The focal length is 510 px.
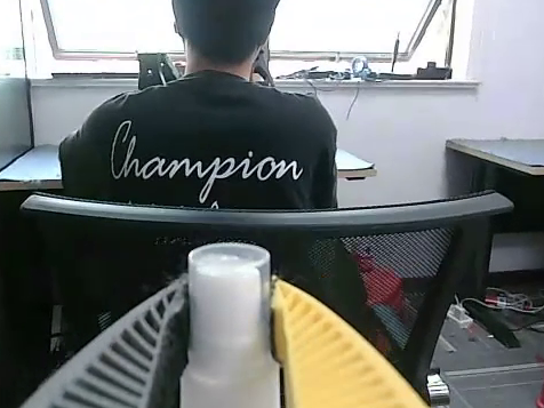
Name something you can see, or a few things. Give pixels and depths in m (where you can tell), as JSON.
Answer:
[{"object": "windows", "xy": [112, 8]}, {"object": "chair", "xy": [397, 214], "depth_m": 0.487}]

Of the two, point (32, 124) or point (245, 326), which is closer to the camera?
point (245, 326)

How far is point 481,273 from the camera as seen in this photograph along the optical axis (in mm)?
2240

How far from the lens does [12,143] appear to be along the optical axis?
1.658 meters

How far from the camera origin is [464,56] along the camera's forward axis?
2.250m

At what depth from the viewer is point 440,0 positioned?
2249 mm

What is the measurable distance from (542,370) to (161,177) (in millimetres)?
1681

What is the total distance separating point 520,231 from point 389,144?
67.3 centimetres

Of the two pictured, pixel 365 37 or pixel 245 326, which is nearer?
pixel 245 326

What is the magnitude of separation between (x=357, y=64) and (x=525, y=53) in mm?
719

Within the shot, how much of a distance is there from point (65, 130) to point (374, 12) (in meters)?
1.384

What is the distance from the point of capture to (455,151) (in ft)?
7.639

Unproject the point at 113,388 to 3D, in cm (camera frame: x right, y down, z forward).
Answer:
(-2.7, 3.1, 8.9)

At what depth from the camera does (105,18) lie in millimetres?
1950

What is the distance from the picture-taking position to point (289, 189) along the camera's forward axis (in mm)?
753

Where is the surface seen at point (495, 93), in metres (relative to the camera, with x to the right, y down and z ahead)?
(0.970, -0.483, 2.287)

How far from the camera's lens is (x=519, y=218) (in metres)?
2.274

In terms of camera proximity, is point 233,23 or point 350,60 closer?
point 233,23
